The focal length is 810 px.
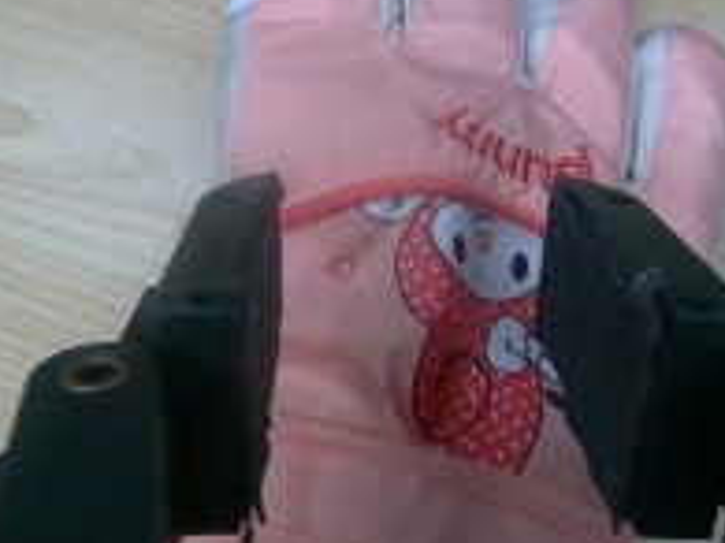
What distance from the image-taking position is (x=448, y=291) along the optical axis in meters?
0.129

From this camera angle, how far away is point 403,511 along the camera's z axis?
0.375ft

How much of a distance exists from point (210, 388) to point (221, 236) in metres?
0.018

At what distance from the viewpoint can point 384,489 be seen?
4.54 inches

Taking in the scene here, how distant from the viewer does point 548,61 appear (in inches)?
6.17

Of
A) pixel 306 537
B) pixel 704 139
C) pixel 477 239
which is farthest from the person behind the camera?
pixel 704 139

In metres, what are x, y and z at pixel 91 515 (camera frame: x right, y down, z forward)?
(-0.019, 0.017, 0.056)

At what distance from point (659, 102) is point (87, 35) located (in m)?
0.140

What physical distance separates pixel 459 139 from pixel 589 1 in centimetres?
5.6

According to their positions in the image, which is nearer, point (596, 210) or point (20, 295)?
point (596, 210)

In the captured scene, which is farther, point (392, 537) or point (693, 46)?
point (693, 46)

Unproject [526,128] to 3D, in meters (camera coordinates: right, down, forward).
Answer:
(0.028, -0.025, 0.141)

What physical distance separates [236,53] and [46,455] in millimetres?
96

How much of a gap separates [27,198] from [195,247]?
12.0cm

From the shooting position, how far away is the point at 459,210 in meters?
0.133

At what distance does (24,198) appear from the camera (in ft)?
0.611

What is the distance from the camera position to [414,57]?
5.53 inches

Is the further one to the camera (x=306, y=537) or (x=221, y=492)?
(x=306, y=537)

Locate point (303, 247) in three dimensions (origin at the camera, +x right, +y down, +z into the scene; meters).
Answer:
(-0.010, -0.004, 0.130)

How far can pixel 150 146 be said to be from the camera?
0.190 metres

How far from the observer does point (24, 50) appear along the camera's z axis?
0.664ft

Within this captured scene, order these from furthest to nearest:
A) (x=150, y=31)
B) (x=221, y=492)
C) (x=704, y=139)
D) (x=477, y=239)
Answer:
(x=150, y=31) → (x=704, y=139) → (x=477, y=239) → (x=221, y=492)
